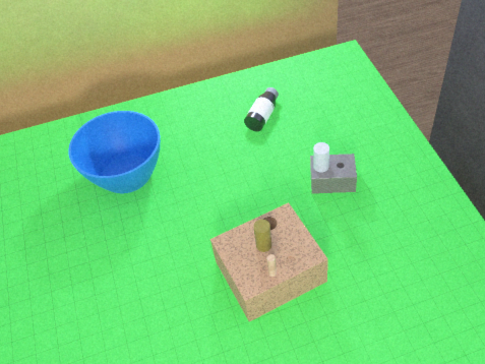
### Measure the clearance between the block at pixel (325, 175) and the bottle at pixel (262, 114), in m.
0.14 m

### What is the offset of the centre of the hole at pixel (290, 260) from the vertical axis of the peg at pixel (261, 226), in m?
0.05 m

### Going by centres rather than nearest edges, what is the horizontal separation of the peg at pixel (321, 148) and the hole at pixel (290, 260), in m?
0.23 m

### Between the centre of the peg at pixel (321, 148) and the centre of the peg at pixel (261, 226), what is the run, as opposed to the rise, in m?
0.22 m

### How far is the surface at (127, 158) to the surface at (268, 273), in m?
0.44 m

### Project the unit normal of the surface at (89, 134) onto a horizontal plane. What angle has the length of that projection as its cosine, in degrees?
15°

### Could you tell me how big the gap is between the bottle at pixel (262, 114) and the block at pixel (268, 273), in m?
0.24 m

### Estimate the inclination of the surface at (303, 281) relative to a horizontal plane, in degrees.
90°

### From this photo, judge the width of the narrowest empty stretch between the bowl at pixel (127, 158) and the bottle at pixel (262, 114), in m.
0.18 m

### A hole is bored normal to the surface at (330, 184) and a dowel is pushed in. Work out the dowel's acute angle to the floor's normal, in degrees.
90°

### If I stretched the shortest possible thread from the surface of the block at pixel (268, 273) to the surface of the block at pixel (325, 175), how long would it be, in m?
0.09 m

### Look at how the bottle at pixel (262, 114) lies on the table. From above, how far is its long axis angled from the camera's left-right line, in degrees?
65°

